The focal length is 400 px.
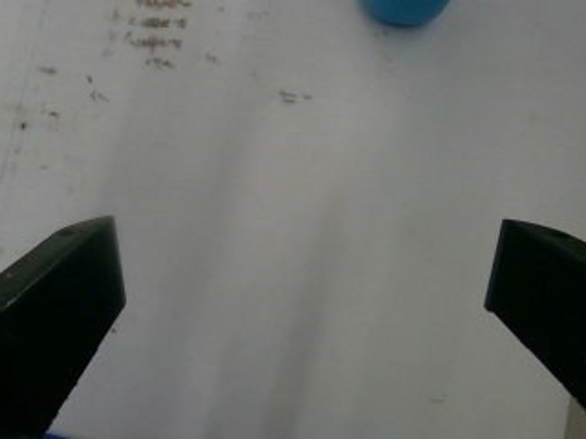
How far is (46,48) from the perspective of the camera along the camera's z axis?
199mm

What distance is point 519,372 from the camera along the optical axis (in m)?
0.199

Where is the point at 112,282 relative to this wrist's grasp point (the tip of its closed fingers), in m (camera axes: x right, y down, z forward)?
(-0.044, 0.008, -0.022)

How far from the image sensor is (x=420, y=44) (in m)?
0.210

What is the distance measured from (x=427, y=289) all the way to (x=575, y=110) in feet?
0.392

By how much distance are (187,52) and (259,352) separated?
157 millimetres

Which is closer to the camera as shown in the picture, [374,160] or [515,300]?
[515,300]

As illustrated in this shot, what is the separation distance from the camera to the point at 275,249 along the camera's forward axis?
0.197 meters

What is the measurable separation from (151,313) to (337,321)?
0.092 metres

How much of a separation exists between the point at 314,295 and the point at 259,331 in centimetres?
3.2

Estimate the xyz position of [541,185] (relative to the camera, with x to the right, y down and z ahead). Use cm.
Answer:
(12.4, -1.7, 20.7)

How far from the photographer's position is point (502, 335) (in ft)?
0.656

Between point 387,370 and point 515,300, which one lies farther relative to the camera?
point 387,370

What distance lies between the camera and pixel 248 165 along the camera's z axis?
0.199 meters

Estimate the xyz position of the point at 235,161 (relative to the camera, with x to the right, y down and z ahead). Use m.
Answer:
(-0.029, -0.029, 0.199)

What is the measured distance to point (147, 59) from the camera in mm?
201

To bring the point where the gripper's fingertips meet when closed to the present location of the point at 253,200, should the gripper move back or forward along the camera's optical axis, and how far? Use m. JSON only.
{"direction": "forward", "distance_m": 0.084}

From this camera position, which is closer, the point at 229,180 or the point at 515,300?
the point at 515,300

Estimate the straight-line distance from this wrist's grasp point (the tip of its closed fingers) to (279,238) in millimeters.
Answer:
84

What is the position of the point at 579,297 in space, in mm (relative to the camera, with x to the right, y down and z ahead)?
(48, 13, 70)

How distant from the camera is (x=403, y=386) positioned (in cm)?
19.5

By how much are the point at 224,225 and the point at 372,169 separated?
0.079m

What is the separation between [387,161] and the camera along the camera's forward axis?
0.204 m

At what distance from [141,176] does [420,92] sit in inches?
5.83

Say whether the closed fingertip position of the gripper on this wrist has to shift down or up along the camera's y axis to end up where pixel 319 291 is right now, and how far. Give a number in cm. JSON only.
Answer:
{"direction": "down", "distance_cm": 2.8}
